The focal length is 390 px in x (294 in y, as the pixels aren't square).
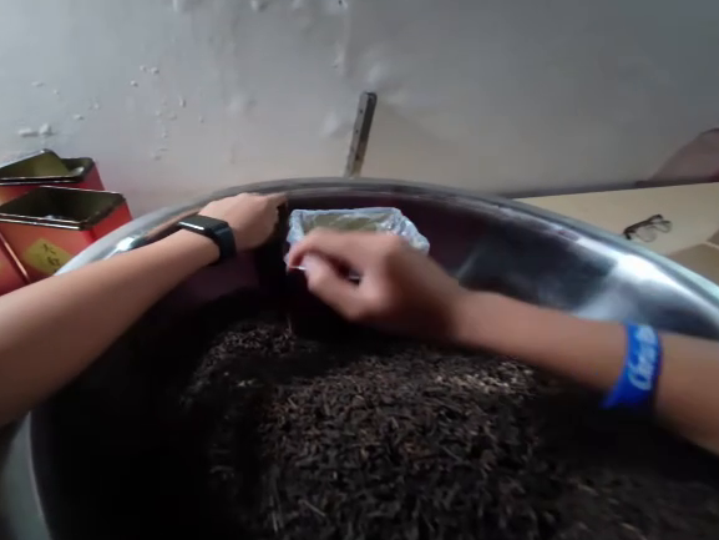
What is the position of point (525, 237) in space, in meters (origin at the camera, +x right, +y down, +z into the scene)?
(0.189, -0.055, 0.502)

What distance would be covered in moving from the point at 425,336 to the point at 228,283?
360 millimetres

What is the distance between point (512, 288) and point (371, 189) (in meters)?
0.24

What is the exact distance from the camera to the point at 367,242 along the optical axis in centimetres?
24.6

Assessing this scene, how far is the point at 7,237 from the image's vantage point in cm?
40.1

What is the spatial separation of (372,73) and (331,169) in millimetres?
224

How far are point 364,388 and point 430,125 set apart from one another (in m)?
0.65

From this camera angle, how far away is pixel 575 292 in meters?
0.49

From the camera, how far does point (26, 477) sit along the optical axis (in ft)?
0.64

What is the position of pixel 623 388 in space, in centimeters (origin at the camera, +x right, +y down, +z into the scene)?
(12.8, 7.5, 24.0)

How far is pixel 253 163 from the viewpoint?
0.66 metres

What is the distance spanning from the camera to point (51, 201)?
0.45 metres

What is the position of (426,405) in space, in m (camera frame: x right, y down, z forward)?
(0.046, 0.132, 0.335)

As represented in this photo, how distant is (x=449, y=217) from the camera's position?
0.55m

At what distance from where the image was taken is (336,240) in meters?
0.25

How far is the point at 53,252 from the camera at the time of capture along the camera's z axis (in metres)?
0.42

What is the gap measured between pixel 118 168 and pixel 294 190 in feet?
1.14
